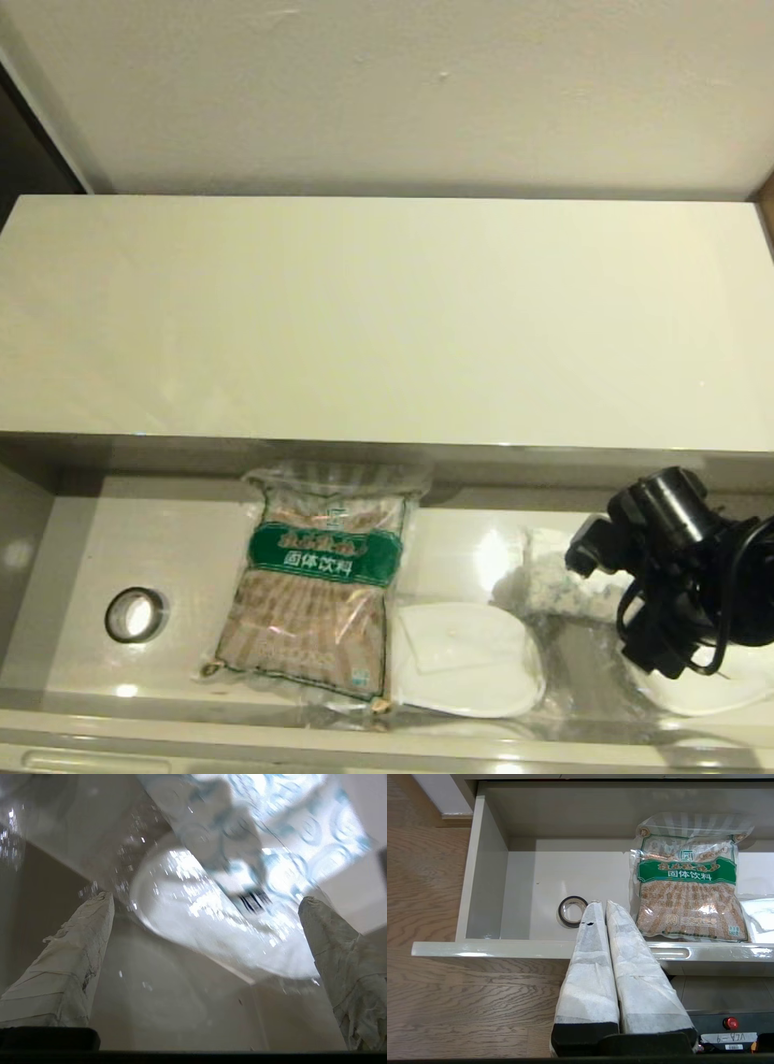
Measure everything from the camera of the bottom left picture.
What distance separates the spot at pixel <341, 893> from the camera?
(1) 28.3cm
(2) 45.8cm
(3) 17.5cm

1

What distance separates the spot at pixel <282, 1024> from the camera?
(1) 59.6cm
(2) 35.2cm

2

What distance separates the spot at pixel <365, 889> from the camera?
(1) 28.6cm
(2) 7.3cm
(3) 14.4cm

1

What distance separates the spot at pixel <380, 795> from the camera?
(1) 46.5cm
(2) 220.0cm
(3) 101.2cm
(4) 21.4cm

4

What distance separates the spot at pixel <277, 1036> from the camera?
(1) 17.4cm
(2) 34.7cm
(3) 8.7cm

2

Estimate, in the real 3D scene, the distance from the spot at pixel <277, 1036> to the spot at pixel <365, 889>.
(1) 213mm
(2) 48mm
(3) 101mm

1

